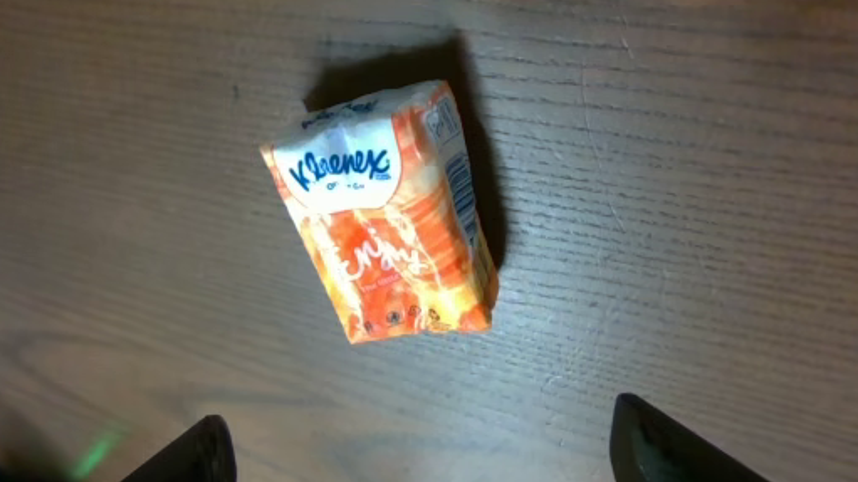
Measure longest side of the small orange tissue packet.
That's around 7.4 centimetres.
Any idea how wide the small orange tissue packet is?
About 5.1 centimetres, judging by the image.
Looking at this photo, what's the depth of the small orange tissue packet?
The depth is 14.2 centimetres.
